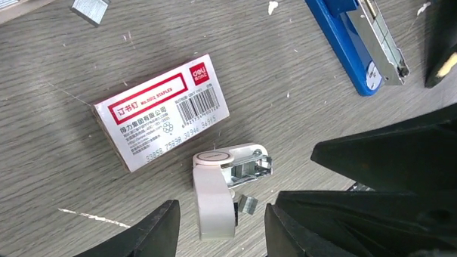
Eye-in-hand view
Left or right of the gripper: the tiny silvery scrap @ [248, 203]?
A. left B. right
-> B.
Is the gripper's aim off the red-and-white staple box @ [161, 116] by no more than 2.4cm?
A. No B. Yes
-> A.
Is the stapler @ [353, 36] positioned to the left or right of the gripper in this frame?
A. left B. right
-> B.
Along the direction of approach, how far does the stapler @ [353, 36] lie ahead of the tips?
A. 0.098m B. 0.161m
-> B.
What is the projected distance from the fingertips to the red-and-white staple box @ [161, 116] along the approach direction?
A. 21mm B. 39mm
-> B.
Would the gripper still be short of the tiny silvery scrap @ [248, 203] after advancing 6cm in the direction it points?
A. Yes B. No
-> B.
